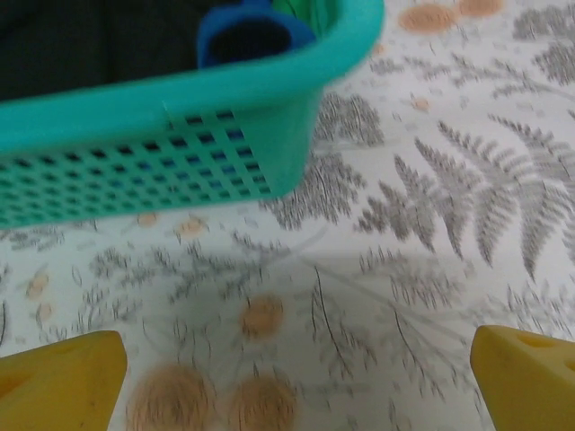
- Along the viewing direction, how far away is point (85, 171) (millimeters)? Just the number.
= 141
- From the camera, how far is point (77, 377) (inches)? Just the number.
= 3.0
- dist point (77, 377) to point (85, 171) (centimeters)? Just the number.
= 9.2
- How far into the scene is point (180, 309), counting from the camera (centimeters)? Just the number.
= 17.2
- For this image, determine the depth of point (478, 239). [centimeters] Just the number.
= 16.9
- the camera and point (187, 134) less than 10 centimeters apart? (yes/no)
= no
